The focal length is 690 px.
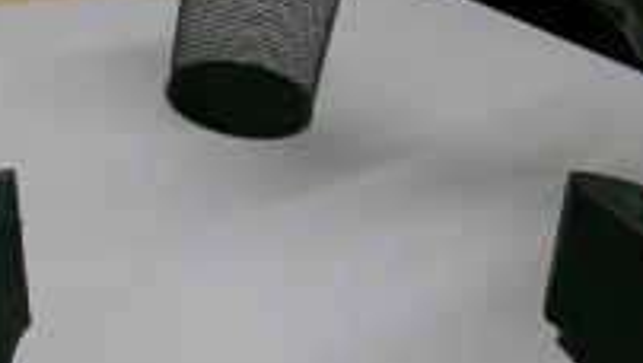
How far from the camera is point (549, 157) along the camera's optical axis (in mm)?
426

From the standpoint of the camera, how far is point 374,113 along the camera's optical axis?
423 millimetres

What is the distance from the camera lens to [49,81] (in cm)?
36.1

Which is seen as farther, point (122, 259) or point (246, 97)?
point (246, 97)

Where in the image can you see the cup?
(256, 14)

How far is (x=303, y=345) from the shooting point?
0.242 metres

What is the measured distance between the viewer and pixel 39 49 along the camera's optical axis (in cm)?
39.0

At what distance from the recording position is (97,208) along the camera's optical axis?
0.909 feet

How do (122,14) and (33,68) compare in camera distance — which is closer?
(33,68)

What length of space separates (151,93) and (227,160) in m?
0.074

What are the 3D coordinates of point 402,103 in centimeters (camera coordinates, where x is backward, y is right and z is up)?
(-44.5, 4.9, 4.9)

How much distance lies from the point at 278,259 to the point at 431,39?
336mm

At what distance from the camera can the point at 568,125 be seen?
0.479 metres

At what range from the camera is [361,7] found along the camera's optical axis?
596 millimetres

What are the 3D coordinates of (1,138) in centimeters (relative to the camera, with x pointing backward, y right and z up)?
(-30.3, -14.6, 2.0)

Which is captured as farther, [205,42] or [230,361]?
[205,42]

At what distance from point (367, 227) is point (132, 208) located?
10.5cm

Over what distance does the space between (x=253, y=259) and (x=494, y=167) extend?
178 mm
